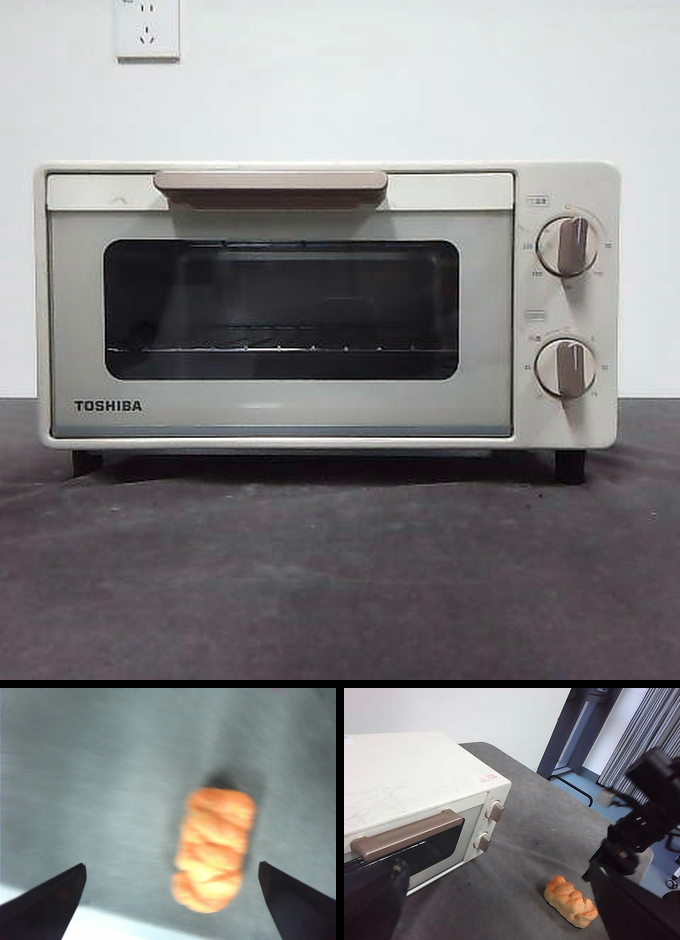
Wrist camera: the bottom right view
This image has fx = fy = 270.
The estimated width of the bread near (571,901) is 2.3 inches.
